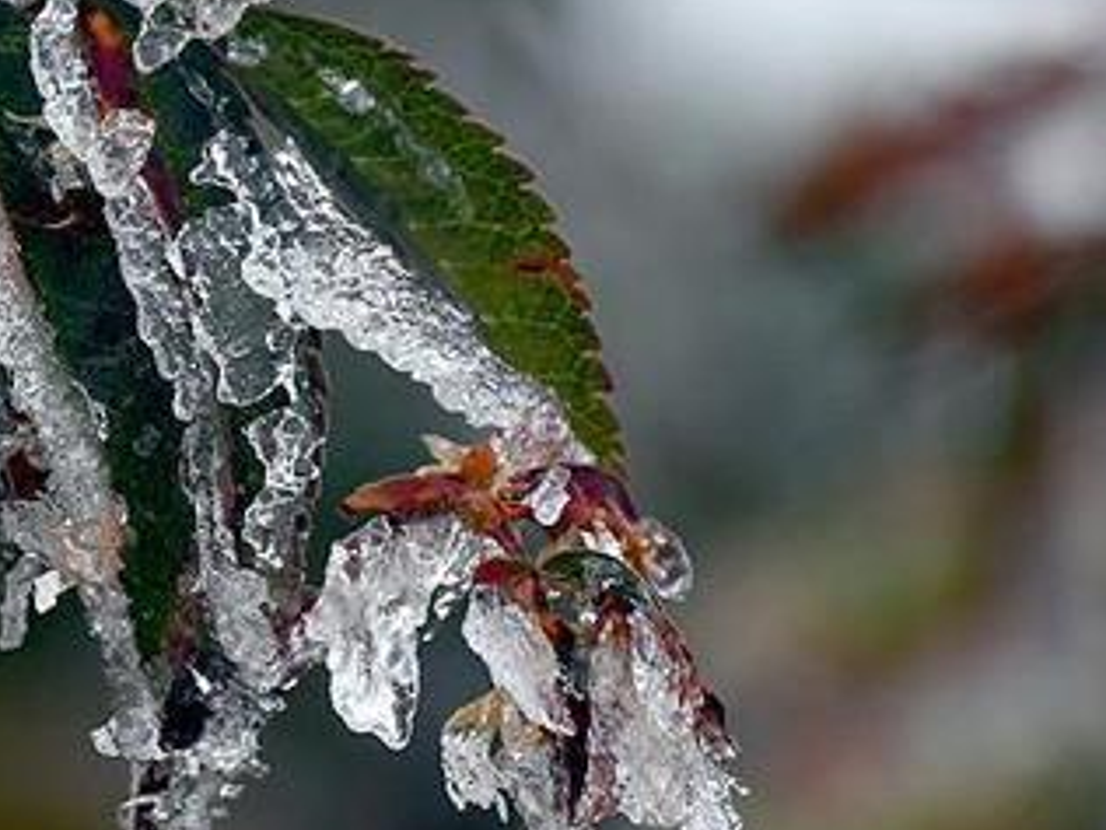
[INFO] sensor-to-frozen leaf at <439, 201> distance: 24 centimeters
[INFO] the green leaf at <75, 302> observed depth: 23 centimeters
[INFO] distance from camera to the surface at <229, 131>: 24 centimeters
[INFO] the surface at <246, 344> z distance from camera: 23 centimeters
